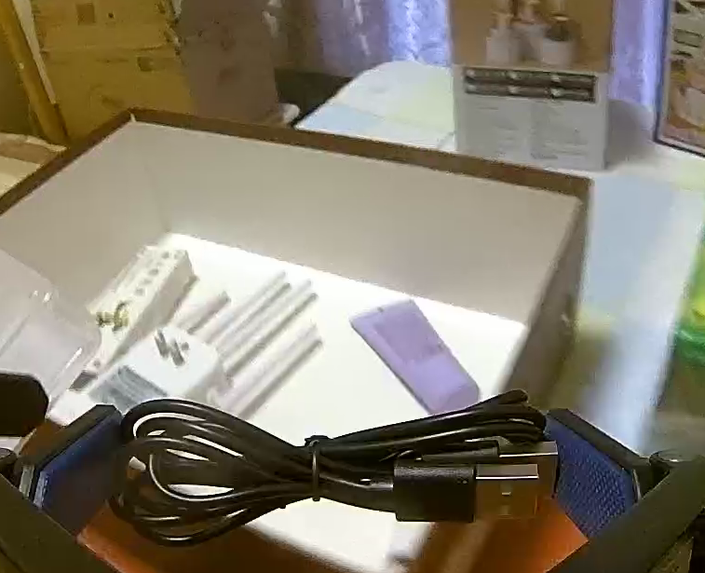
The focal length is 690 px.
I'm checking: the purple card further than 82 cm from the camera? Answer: no
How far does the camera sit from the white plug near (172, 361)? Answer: I'd estimate 40.3 cm.
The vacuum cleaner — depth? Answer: I can't see the vacuum cleaner here.
